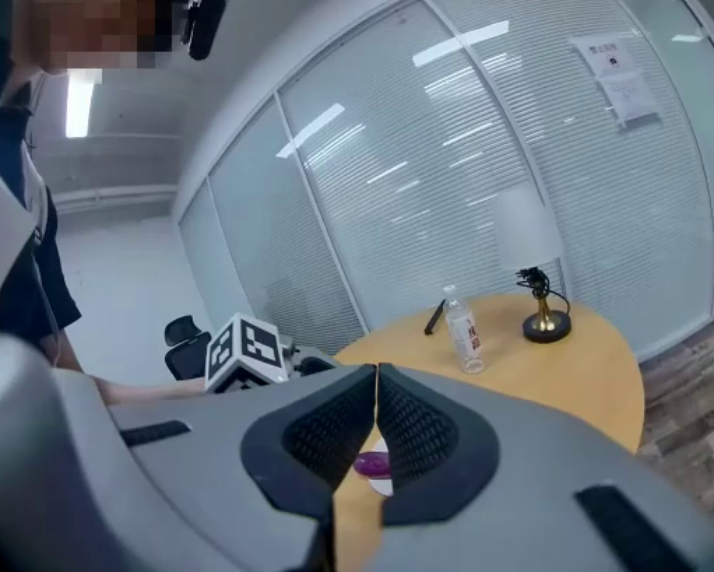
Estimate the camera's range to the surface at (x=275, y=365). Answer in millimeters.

218mm

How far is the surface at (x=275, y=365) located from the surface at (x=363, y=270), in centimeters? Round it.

101cm

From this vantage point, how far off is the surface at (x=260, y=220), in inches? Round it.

59in

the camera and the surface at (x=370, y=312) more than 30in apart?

yep

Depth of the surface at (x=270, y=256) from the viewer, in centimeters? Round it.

155cm

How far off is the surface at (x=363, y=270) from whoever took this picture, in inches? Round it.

48in

